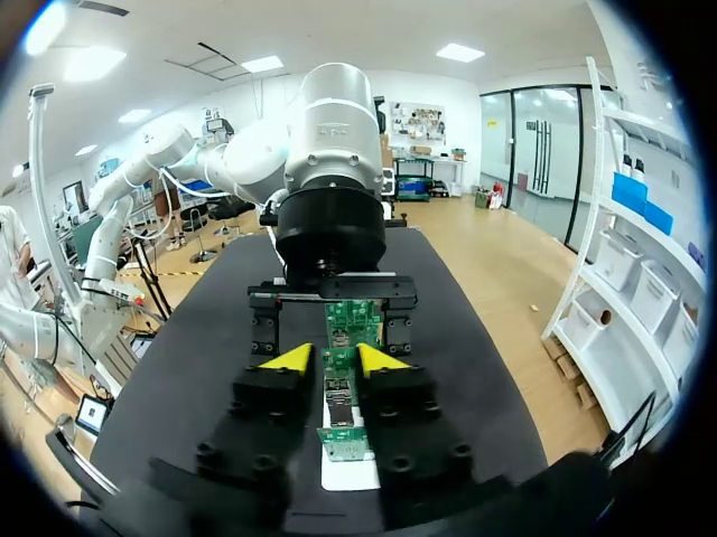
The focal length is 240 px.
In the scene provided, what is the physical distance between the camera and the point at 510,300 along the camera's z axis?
1.48 meters

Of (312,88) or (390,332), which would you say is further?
(312,88)

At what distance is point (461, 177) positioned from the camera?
4020 millimetres

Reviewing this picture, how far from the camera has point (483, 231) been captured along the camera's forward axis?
2603 mm

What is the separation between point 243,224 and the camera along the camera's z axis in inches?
119.18

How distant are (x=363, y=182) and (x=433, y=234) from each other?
2.59 metres

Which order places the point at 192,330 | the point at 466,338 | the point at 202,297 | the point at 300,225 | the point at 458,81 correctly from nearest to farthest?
the point at 300,225
the point at 466,338
the point at 192,330
the point at 202,297
the point at 458,81

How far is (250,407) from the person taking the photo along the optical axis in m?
0.06

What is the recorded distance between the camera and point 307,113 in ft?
0.64

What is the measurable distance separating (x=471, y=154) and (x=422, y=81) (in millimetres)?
1724

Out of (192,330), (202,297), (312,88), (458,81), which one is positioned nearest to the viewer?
(312,88)

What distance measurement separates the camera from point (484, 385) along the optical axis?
27.7 cm

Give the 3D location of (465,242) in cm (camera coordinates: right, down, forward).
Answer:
(133.6, -21.2, 236.5)

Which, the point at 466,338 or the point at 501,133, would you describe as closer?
the point at 466,338

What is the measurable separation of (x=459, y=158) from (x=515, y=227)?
1.88 m

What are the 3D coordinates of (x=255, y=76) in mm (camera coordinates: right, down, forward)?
(-1510, -3174, 2919)

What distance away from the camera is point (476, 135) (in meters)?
3.65

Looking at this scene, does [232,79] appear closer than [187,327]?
No

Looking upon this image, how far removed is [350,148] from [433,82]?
4.59m

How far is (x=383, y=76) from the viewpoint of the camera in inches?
121.42

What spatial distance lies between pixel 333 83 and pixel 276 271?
1.603 feet

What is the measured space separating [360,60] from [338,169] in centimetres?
411.8

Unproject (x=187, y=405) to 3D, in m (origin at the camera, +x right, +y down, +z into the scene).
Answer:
(-0.245, 0.227, 0.258)
